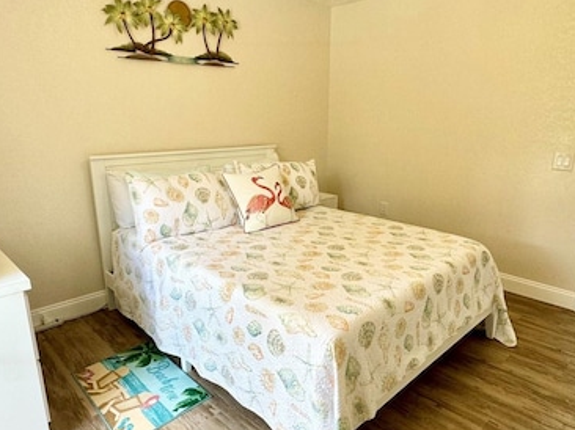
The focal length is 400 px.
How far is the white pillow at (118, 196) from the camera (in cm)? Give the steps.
Edges: (117, 170), (123, 229)
Physical size: about 37.3 cm
Size in the image = sqrt((123 - 117)^2 + (229 - 170)^2) = 59 px
Depth = focal length * physical size / size in the image = 400 * 37.3 / 59 = 252.9 cm
